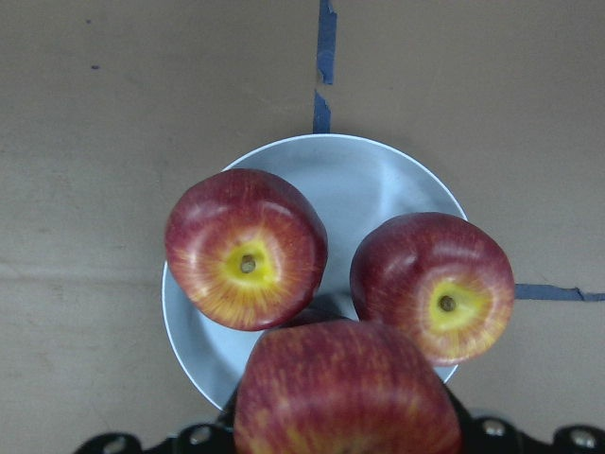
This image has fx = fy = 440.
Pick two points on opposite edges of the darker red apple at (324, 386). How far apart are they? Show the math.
True span ≈ 5.3 cm
Edge pixels: (239, 386), (442, 386)
Span in the image = 442 - 239 = 203 px
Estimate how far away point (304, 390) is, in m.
0.102
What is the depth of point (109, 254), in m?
0.257
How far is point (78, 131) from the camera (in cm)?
24.4
